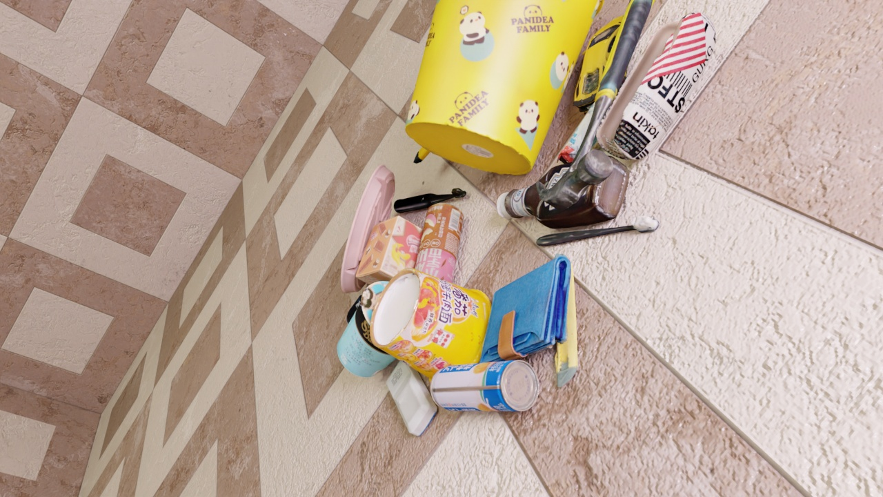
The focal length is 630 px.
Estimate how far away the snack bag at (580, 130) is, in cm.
77.1
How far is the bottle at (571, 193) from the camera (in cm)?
77.0
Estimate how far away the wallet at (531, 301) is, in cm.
71.1
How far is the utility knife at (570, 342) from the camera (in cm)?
68.7
